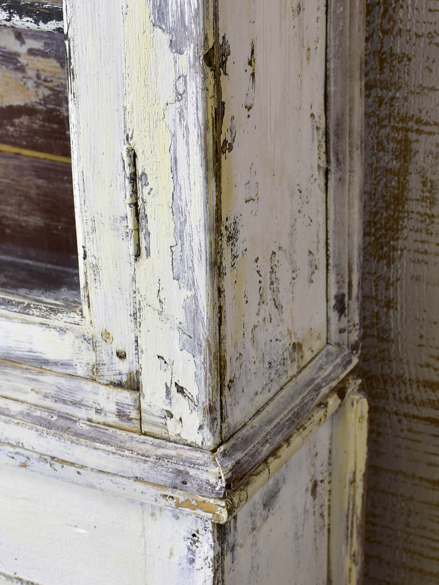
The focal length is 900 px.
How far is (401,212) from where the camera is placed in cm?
78

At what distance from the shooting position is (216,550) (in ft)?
1.94

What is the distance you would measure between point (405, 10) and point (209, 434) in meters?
0.39

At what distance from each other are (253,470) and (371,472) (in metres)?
0.31

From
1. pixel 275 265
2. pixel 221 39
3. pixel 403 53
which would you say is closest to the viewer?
pixel 221 39

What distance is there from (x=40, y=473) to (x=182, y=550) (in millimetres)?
116

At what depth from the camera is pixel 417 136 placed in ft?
2.46

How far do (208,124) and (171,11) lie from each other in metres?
0.06

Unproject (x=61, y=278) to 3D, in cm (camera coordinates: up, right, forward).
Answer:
(1, -11, 63)

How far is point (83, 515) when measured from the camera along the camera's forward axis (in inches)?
25.3

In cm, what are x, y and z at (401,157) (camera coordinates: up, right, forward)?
(12, 16, 76)

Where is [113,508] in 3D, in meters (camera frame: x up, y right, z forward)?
(-0.15, -0.07, 0.63)

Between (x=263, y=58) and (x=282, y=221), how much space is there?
0.11m

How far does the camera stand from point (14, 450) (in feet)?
2.09

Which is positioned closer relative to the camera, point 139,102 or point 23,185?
point 139,102

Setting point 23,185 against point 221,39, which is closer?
point 221,39

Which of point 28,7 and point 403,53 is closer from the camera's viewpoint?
point 28,7

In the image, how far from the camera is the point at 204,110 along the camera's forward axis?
51 centimetres

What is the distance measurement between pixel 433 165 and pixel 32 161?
1.08ft

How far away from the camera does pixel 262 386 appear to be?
2.06 ft

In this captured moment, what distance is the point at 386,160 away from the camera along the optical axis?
77 cm

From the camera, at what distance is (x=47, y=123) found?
0.63 meters

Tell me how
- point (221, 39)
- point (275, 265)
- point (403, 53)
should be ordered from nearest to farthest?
point (221, 39) → point (275, 265) → point (403, 53)
